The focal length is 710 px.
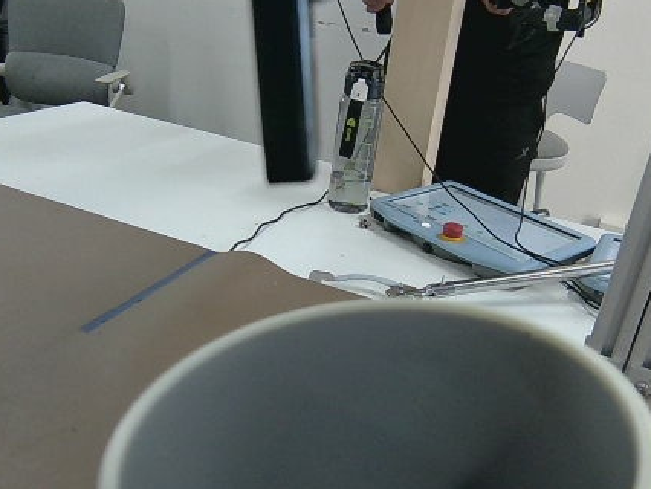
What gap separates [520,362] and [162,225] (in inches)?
36.96

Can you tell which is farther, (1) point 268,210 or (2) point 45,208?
(1) point 268,210

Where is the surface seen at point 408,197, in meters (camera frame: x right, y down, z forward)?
(0.138, -0.077, 1.171)

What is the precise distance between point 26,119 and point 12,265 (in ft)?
2.947

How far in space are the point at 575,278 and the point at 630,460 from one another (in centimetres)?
89.6

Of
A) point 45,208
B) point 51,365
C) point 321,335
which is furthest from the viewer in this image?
point 45,208

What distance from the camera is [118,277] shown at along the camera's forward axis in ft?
2.147

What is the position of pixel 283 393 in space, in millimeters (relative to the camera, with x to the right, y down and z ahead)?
(-9, 31, 145)

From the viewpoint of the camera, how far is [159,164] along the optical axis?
129.0 centimetres

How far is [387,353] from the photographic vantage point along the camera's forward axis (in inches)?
5.79

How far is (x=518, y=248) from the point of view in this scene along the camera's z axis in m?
1.017

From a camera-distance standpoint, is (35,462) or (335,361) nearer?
(335,361)

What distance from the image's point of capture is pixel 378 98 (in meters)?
1.108

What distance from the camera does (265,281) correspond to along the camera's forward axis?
26.60 inches

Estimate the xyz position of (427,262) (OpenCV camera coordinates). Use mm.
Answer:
(147, 26, 1020)

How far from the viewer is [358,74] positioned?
109.3cm

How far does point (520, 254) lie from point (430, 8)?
43.9 centimetres

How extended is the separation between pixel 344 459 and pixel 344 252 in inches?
34.11

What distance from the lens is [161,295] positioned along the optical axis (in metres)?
0.630

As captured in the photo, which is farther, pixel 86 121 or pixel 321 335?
pixel 86 121

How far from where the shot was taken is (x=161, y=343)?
0.559m

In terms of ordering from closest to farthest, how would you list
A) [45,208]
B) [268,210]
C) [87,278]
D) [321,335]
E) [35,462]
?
[321,335] → [35,462] → [87,278] → [45,208] → [268,210]

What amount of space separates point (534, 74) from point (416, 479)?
4.864 ft
